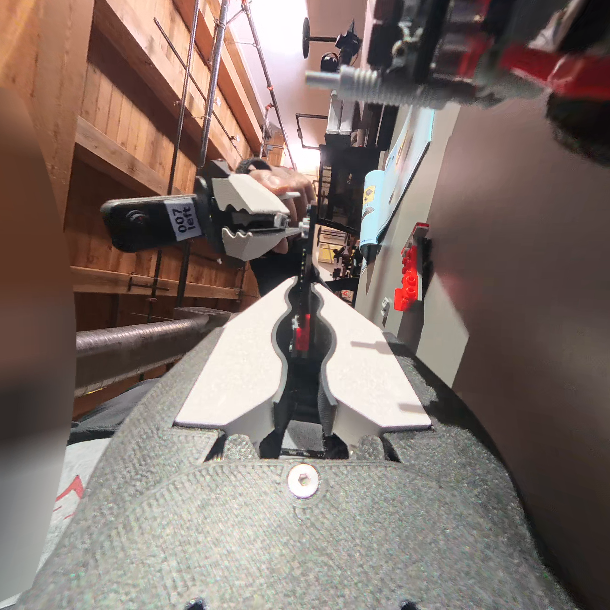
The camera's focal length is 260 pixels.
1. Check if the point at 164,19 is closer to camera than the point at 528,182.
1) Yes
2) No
2
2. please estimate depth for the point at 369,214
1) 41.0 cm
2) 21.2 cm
1
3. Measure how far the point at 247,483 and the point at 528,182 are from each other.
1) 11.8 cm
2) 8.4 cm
1
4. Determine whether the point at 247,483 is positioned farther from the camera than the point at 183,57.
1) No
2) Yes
1
